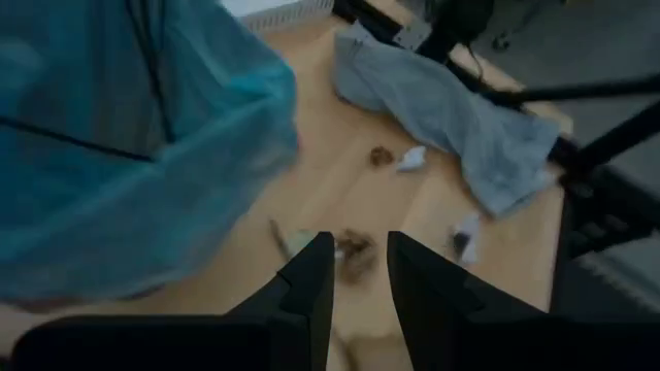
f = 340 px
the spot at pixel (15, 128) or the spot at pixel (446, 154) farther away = spot at pixel (446, 154)
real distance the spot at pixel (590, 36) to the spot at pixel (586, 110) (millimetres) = 1255
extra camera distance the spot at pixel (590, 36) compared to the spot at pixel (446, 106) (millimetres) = 2529
